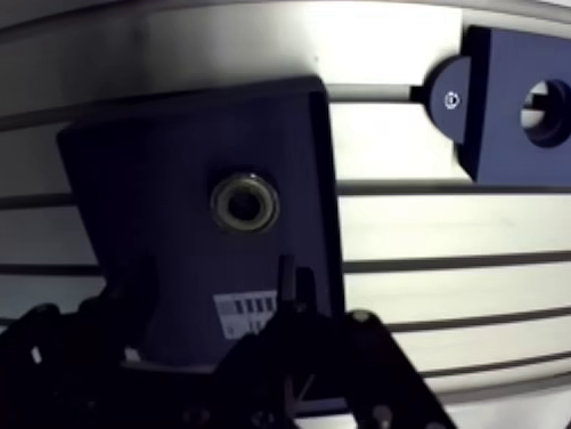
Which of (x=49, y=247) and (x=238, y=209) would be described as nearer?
(x=238, y=209)

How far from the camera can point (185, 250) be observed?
237 mm

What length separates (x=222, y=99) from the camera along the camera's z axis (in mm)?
188

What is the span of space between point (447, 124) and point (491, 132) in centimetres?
2.3

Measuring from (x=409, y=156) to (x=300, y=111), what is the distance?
0.06 meters

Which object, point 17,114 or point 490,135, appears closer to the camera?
point 490,135

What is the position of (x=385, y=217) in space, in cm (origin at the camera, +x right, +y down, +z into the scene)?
(5.5, 0.1, 23.4)

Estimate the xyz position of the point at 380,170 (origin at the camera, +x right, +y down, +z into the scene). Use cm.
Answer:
(4.8, -2.3, 22.1)

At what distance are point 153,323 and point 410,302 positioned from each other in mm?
163

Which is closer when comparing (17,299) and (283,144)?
(283,144)

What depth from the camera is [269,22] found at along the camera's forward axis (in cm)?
18.8

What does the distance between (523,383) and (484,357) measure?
0.201 ft

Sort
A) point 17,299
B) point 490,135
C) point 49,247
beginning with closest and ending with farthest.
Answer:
1. point 490,135
2. point 49,247
3. point 17,299

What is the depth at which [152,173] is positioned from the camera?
0.711 feet

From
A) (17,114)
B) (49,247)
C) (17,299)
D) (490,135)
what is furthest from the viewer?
(17,299)

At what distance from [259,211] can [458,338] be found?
170 mm

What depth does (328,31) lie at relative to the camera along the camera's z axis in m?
0.19

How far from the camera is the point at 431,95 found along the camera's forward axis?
193mm

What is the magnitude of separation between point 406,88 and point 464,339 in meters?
0.18

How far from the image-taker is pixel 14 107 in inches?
8.02

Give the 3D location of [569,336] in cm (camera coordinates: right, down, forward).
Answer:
(22.2, 9.4, 27.9)

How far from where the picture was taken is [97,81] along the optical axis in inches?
7.85

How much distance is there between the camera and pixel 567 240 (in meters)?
0.24
